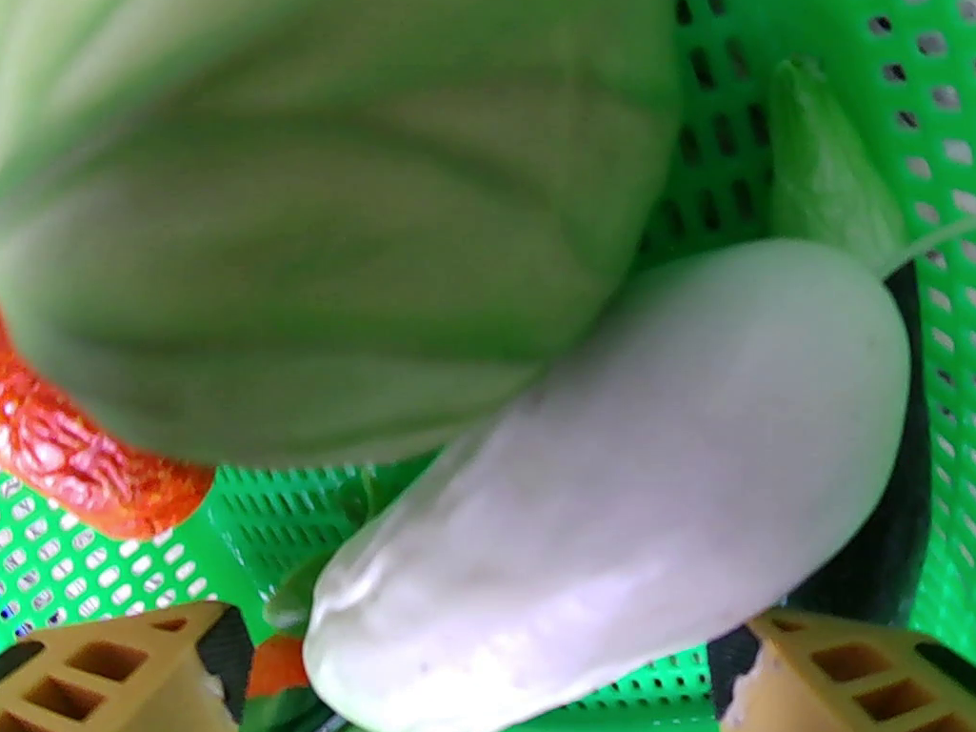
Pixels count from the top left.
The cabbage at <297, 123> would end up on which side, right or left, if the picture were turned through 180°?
Right
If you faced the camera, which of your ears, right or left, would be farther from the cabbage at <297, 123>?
Left
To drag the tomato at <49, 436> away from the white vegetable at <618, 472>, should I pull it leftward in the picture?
Yes
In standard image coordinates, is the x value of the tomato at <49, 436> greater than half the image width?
No
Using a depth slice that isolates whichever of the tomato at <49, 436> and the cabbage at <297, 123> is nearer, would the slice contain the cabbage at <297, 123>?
Yes
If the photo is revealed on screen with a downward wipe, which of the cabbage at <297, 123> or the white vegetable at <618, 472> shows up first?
The cabbage
